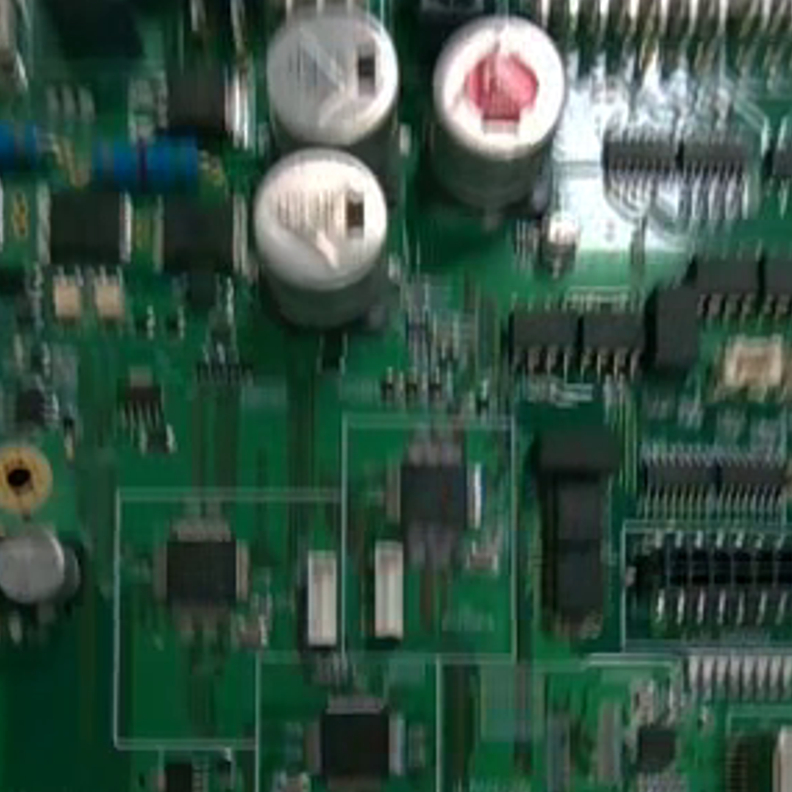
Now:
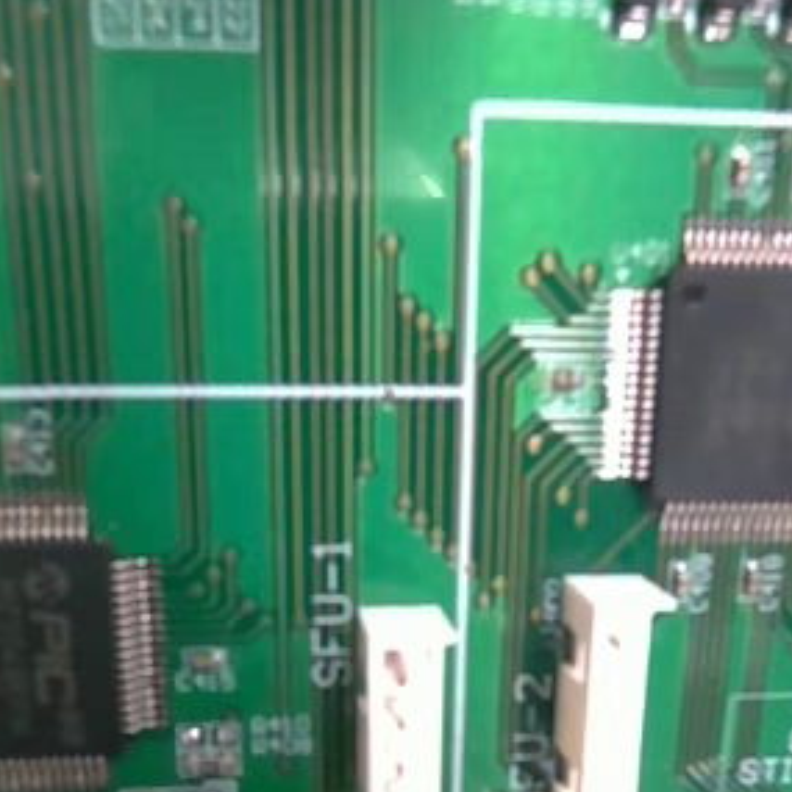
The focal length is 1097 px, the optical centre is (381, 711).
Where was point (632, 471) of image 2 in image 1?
[396, 519]
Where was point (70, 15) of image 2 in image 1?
[237, 399]
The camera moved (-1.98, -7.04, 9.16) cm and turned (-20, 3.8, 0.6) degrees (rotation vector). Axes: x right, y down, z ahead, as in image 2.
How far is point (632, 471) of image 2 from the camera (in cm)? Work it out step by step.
Same point in image 1: (396, 519)
Lens distortion: small
Without the rotation = (396, 519) rotated by (20, -3.8, -0.6) degrees = (315, 79)
Parallax in y = 79 - 471 = -392 px
Pixels from centre = 79 - 711 = -632 px
Depth = (focal length * move down - pixels from centre * move ahead) / parallax = (1097 * (-7.04) - (-632) * 9.16) / (-392) = (-7722.88 - (-5789.12)) / (-392) = -1933.76 / (-392) = 4.9 cm
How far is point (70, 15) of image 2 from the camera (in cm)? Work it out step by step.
Same point in image 1: (237, 399)
Lens distortion: too large to triangulate
Depth by eye ~ 4.1 cm
